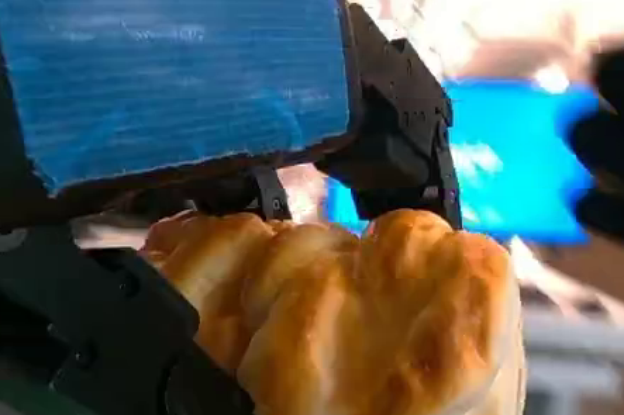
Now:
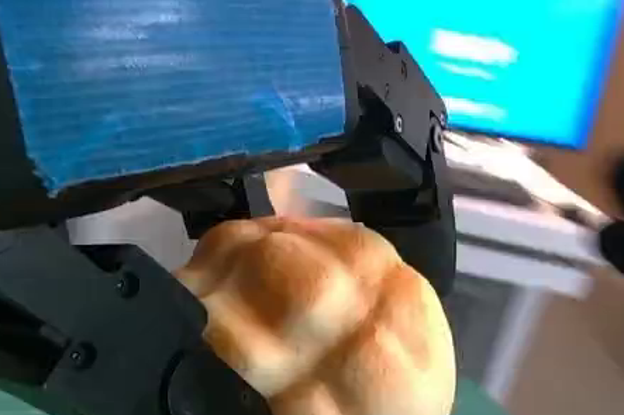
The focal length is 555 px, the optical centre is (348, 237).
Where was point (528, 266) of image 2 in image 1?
[558, 368]
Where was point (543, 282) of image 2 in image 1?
[576, 383]
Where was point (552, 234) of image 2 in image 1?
[577, 330]
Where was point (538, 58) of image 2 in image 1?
[532, 160]
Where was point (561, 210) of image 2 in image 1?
[581, 307]
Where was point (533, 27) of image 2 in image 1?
[521, 133]
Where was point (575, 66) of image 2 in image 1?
[569, 164]
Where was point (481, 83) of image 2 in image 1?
[479, 190]
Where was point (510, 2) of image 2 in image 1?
[496, 112]
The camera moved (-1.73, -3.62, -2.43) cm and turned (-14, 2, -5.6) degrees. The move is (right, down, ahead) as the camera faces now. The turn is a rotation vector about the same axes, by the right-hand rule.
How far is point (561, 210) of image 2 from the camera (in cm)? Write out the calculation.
In image 1: (581, 307)
Lens distortion: small
With the camera's turn undone = (581, 307) rotated by (14, -2, 5.6) degrees = (556, 192)
Shift in y = 192 - 210 = -18 px
Pixels from centre = 192 - 237 = -45 px
Depth = (focal length × move down - pixels from centre × move ahead) / shift = (555 × (-3.62) - (-45) × (-2.43)) / (-18) = (-2009.1 - 109.35) / (-18) = -2118.45 / (-18) = 117.7 cm
